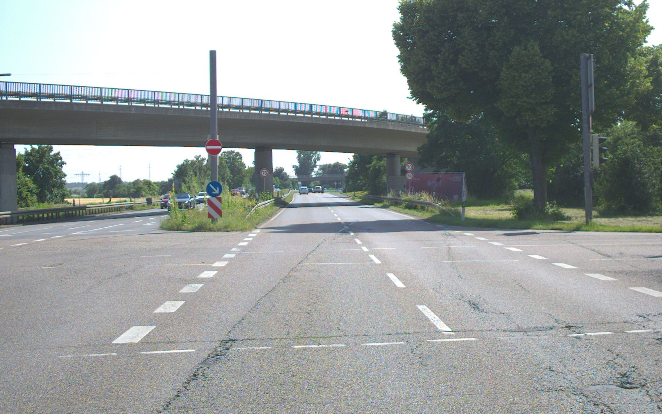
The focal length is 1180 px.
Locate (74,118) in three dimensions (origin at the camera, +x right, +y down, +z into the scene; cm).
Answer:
(-1596, -524, 7407)

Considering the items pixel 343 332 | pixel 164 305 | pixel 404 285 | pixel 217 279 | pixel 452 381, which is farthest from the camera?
pixel 217 279

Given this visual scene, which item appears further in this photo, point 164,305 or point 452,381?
point 164,305

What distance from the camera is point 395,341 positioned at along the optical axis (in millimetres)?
11880

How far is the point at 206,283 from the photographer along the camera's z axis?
62.8 feet

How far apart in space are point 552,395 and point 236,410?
2.41m

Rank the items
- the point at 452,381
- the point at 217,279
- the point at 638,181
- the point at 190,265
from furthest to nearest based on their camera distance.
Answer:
the point at 638,181 > the point at 190,265 > the point at 217,279 > the point at 452,381

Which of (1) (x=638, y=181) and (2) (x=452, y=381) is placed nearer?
(2) (x=452, y=381)

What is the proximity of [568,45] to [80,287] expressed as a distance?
123 feet

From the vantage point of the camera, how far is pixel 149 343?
1160 cm

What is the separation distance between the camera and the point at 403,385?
918cm

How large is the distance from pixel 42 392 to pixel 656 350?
5682mm

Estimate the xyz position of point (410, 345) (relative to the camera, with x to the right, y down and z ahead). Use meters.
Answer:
(0.79, 1.38, 11.48)

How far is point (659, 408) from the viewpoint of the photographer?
8.35 metres

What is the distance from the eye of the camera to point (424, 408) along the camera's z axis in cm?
818

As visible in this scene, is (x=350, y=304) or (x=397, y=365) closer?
(x=397, y=365)

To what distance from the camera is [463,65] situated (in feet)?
169

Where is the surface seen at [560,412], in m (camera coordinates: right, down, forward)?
(1.60, 1.43, 8.15)

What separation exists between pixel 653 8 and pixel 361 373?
43638 mm

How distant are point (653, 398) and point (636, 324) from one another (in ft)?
14.8

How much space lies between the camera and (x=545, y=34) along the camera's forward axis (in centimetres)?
5119

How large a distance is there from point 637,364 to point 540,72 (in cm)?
3984

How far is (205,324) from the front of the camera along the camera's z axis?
13321mm
